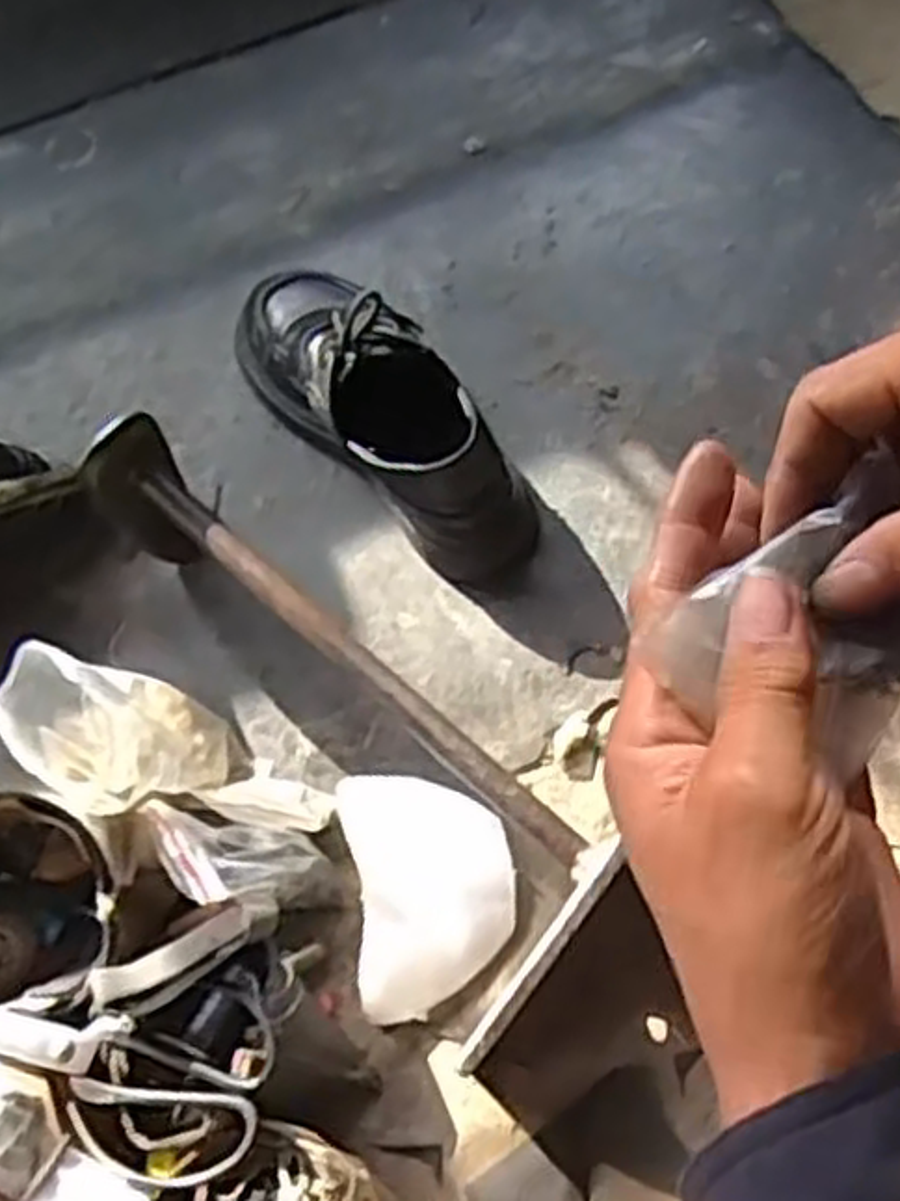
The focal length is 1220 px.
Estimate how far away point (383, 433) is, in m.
0.721
